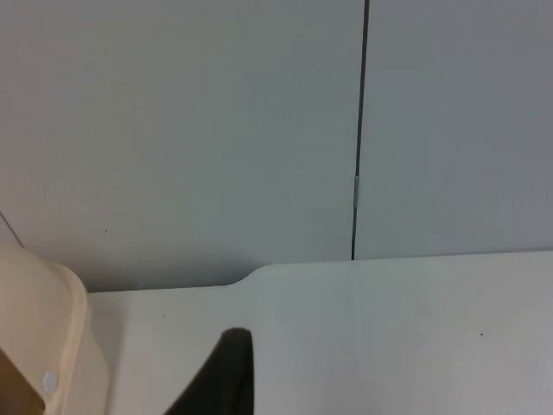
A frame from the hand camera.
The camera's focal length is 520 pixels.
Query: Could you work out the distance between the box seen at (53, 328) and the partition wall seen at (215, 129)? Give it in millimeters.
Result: 223 mm
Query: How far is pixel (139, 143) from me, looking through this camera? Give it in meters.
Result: 0.506 m
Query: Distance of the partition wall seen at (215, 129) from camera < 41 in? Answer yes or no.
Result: Yes
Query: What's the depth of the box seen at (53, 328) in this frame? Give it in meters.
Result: 0.438 m
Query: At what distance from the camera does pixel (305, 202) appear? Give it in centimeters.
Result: 57.7 cm
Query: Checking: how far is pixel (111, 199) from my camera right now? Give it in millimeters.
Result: 569 mm
